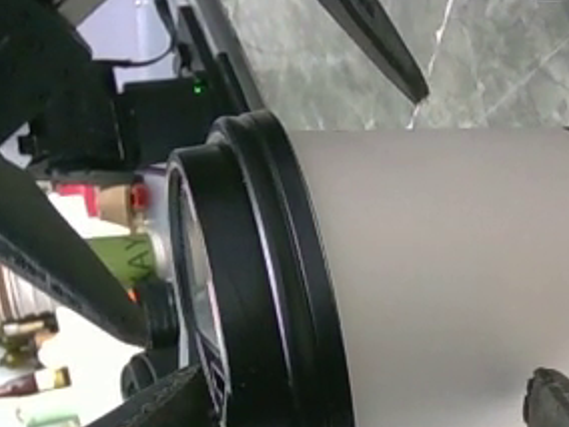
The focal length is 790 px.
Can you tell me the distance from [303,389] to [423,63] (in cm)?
20.9

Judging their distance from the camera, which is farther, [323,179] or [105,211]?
[105,211]

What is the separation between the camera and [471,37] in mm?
273

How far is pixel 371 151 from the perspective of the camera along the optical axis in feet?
0.50

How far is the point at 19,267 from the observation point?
0.19 metres

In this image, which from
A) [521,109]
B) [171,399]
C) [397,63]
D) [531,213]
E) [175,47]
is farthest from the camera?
[175,47]

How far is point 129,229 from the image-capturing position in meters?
1.09

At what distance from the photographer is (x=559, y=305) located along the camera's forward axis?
14.6cm

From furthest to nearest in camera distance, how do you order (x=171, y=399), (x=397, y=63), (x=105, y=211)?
(x=105, y=211) > (x=397, y=63) > (x=171, y=399)

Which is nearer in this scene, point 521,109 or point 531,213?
point 531,213

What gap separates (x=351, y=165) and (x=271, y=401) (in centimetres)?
4.5

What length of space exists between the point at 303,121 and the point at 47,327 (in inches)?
106.46

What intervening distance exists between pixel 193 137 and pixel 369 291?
18.91 inches

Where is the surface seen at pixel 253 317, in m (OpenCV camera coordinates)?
(-0.005, 0.017, 0.129)

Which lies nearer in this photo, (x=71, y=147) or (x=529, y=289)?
(x=529, y=289)

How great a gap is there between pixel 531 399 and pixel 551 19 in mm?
134

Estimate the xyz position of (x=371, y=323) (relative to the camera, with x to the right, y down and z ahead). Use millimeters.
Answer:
(15, 18, 131)

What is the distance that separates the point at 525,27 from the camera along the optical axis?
0.24 m

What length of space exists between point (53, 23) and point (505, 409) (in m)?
0.15

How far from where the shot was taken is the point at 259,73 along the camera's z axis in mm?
525

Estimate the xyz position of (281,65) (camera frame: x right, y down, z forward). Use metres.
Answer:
(0.000, -0.087, 0.481)

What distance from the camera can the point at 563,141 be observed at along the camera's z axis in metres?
0.17

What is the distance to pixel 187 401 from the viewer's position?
13.5 centimetres
